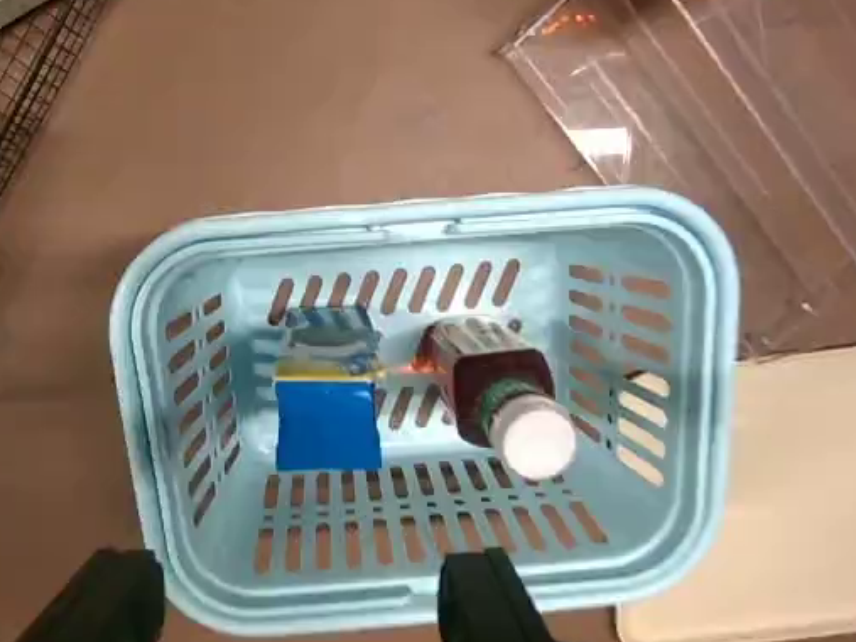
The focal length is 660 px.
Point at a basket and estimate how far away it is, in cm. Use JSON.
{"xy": [615, 276], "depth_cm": 41.7}
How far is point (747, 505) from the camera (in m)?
0.56
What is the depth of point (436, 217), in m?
0.32
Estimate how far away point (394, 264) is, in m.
0.50
